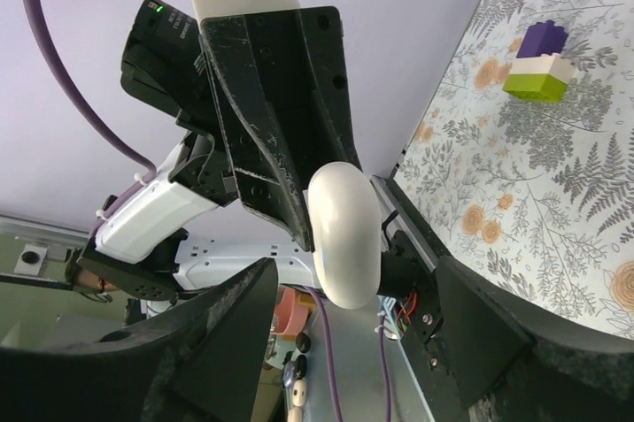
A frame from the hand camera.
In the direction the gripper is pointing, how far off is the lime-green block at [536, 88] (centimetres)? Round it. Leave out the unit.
28
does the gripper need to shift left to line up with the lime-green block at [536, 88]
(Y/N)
N
